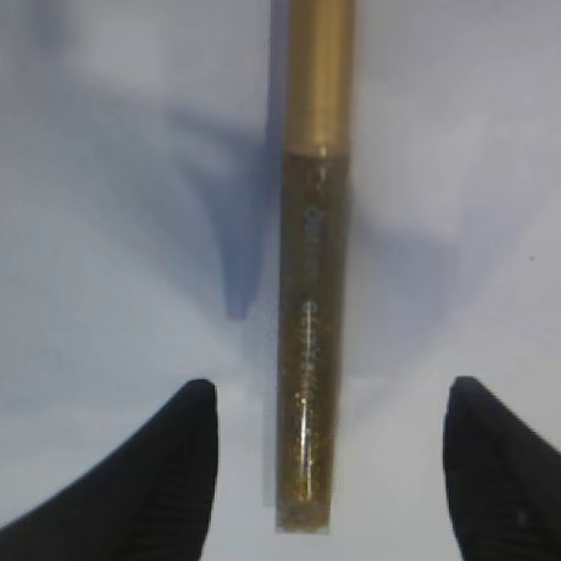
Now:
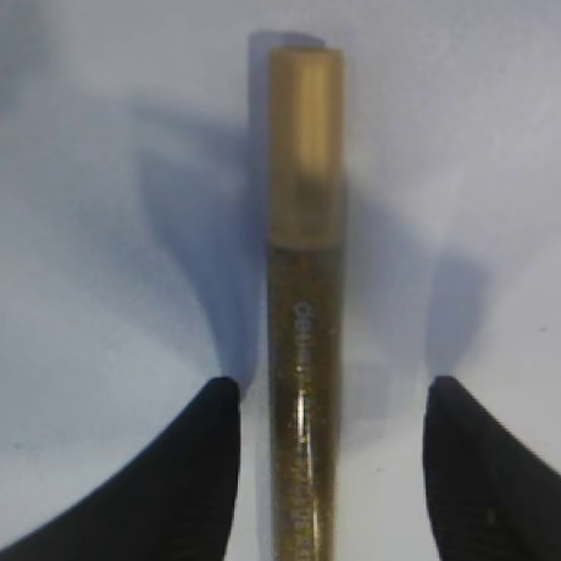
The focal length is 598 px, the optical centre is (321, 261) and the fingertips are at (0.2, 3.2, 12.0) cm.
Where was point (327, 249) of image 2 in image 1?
[335, 156]
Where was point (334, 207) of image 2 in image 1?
[344, 113]
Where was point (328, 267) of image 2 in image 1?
[336, 175]
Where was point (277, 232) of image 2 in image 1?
[291, 141]
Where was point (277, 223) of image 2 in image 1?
[291, 133]
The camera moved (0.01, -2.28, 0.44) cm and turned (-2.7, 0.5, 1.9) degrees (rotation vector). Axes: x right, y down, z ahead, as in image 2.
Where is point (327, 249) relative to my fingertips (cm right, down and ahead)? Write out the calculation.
In image 1: (335, 156)
Lens distortion: small
Without the rotation = (335, 156) rotated by (2.7, -0.5, -1.9) degrees = (326, 126)
Parallax in y = 126 − 249 = -123 px
Pixels from centre = 126 − 261 = -135 px
Depth = (focal length × move down − pixels from centre × move ahead) / parallax = (598 × (-2.28) − (-135) × 0.44) / (-123) = (-1363.44 − (-59.4)) / (-123) = -1304.04 / (-123) = 10.6 cm
Right of the camera = (x − centre x) × depth / focal length = (327 − 321) × 10.6 / 598 = 0.1 cm
Down from the camera = (y − centre y) × depth / focal length = (249 − 261) × 10.6 / 598 = -0.2 cm
Offset = (right, down, depth) − fingertips = (0.1, -0.2, 10.6) − (0.2, 3.2, 12.0) = (-0.1, -3.4, -1.4) cm
Between the fingers? no
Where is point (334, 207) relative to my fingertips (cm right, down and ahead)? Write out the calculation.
In image 1: (344, 113)
Lens distortion: small
Without the rotation = (344, 113) rotated by (2.7, -0.5, -1.9) degrees = (334, 82)
Parallax in y = 82 − 207 = -125 px
Pixels from centre = 82 − 261 = -179 px
Depth = (focal length × move down − pixels from centre × move ahead) / parallax = (598 × (-2.28) − (-179) × 0.44) / (-125) = (-1363.44 − (-78.76)) / (-125) = -1284.68 / (-125) = 10.3 cm
Right of the camera = (x − centre x) × depth / focal length = (334 − 321) × 10.3 / 598 = 0.2 cm
Down from the camera = (y − centre y) × depth / focal length = (207 − 261) × 10.3 / 598 = -0.9 cm
Offset = (right, down, depth) − fingertips = (0.2, -0.9, 10.3) − (0.2, 3.2, 12.0) = (0.0, -4.1, -1.7) cm
Between the fingers? no
